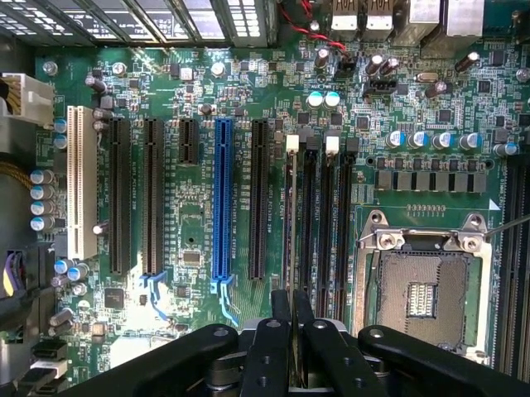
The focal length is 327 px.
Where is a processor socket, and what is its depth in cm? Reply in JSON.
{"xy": [422, 297], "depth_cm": 18.6}
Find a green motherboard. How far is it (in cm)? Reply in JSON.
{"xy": [200, 248], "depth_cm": 19.3}
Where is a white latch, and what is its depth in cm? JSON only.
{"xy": [292, 142], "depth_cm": 16.9}
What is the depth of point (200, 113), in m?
0.188
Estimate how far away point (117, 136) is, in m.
0.182
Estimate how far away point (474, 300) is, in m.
0.185
